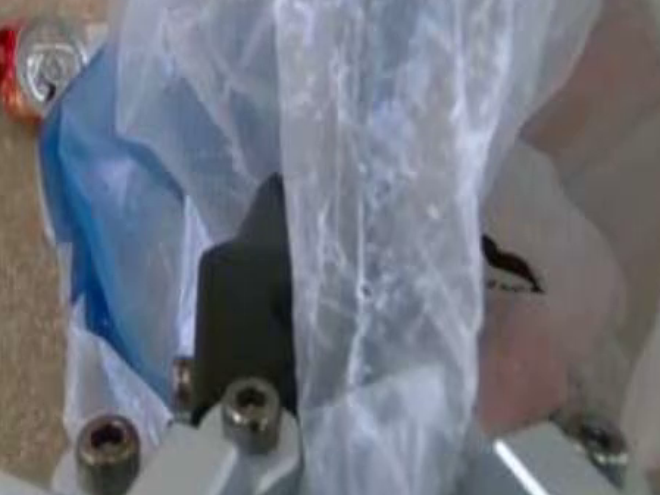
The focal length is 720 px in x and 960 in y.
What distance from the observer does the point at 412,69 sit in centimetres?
10.6

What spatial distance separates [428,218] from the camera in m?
0.103

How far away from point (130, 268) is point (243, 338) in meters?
0.064

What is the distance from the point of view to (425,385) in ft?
0.322

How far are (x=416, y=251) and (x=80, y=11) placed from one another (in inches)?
17.27

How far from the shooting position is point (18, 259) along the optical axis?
407 millimetres

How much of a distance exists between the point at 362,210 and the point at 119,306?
0.083 meters

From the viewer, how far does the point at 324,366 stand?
0.100 metres

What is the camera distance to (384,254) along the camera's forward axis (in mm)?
102

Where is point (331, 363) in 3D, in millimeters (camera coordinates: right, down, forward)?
(0, 12, 100)

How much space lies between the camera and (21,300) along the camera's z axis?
0.401m

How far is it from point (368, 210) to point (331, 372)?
18mm

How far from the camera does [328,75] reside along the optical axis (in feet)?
0.348

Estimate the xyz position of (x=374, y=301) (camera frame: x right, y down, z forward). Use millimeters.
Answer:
(6, 6, 101)

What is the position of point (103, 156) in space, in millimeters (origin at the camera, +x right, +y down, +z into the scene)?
(-56, -17, 173)

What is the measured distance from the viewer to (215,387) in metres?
0.107

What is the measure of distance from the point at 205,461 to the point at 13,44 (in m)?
0.387
